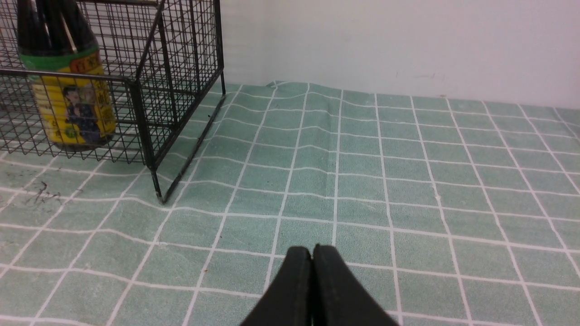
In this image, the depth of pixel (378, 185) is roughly 40.7 centimeters.
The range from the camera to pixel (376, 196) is 39.3 centimeters.
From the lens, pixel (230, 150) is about 44.7 centimeters away.
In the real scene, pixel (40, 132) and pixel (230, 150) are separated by 21.9 centimeters, point to point.
